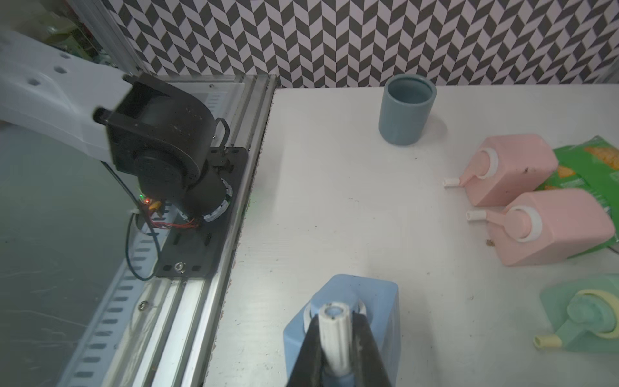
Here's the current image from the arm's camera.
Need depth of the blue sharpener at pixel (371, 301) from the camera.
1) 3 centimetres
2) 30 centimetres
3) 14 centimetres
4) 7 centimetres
3)
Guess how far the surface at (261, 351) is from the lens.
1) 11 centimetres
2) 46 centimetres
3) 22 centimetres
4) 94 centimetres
3)
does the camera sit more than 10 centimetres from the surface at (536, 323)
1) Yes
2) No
1)
